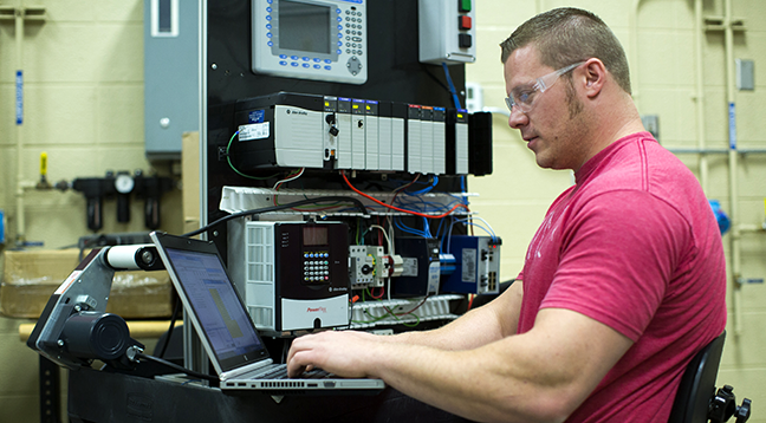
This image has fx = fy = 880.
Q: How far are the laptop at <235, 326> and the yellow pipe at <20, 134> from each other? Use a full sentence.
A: The laptop at <235, 326> and the yellow pipe at <20, 134> are 4.5 feet apart.
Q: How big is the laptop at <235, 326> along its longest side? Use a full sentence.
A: Based on the photo, the length of the laptop at <235, 326> is estimated at 1.4 feet.
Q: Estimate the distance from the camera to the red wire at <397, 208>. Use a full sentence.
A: The red wire at <397, 208> sits 5.8 feet from the camera.
